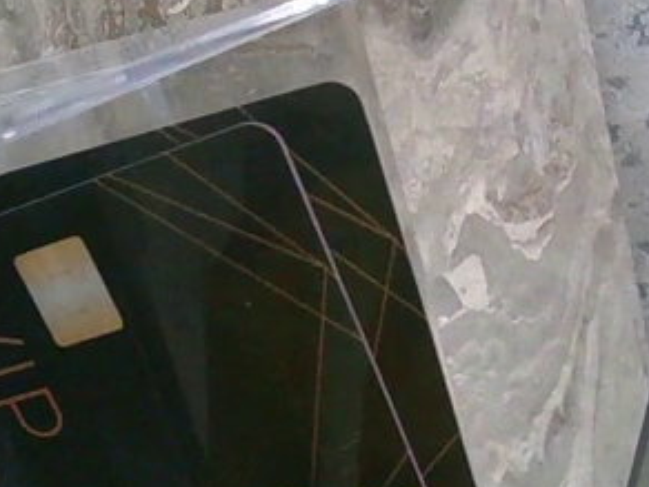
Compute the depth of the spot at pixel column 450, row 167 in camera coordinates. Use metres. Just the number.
0.293
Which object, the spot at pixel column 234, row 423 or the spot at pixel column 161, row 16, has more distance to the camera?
spot at pixel column 161, row 16
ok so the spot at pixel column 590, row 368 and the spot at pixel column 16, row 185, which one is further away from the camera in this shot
spot at pixel column 590, row 368
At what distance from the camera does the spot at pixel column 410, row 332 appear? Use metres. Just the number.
0.089
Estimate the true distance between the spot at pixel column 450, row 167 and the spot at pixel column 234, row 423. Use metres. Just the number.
0.213
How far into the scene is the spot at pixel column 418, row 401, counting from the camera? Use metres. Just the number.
0.090
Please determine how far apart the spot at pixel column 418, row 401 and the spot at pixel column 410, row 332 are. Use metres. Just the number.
0.007
